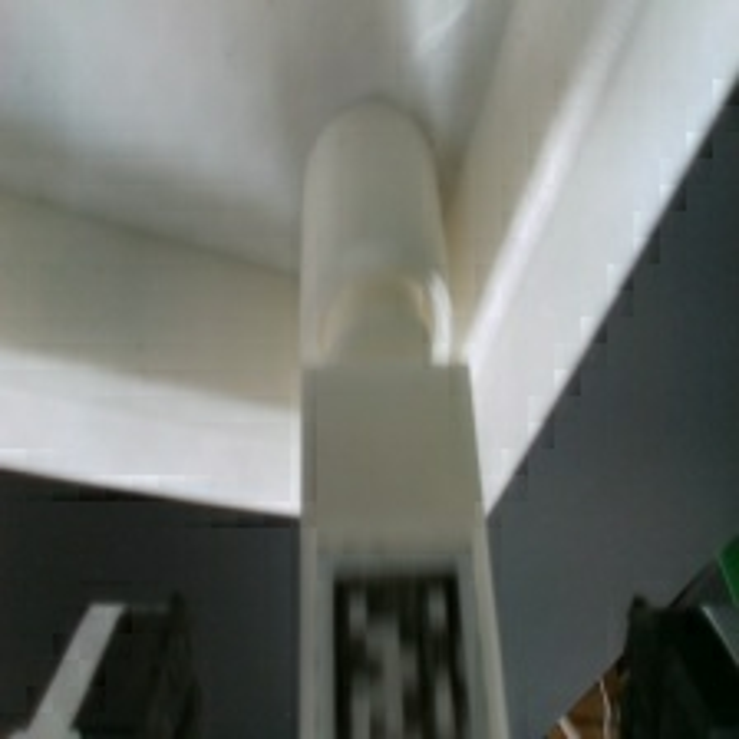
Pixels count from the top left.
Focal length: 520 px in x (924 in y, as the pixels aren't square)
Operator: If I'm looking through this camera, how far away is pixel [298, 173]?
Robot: 12.1 centimeters
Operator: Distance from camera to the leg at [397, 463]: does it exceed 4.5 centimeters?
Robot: yes
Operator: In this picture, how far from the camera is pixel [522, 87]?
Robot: 9.9 centimeters
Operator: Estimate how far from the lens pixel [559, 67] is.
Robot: 8.7 centimeters
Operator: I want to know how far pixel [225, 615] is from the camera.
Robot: 23.4 centimeters
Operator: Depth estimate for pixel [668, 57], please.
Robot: 8.3 centimeters
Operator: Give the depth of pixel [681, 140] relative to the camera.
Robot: 9.1 centimeters
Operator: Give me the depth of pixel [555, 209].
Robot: 9.6 centimeters
